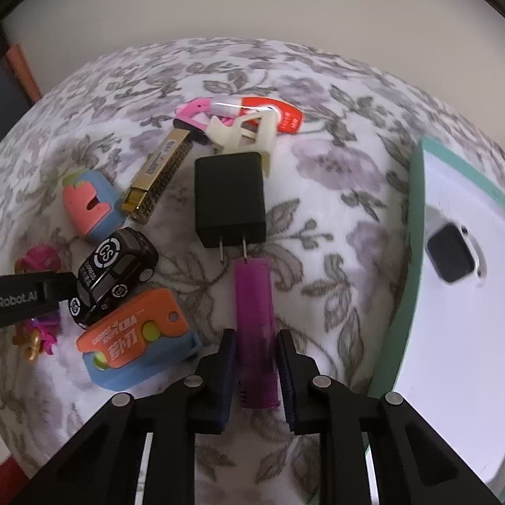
<question>If the smartwatch were picked up and set down at the black wall charger, which way would it have moved across the image: left or right?</question>
<answer>Left</answer>
<question>The purple cylinder is where the teal-rimmed white tray @ (415,241) has to end up. Which way does it move, left or right?</question>
<answer>Left</answer>
<question>Can you tell me if the purple cylinder is too wide for a gripper that opens to 9 mm? Reply YES or NO.</question>
<answer>YES</answer>
<question>Toward which side of the frame must the red tube be moved to get to the teal-rimmed white tray @ (415,241)? Say left or right.</question>
<answer>Right</answer>
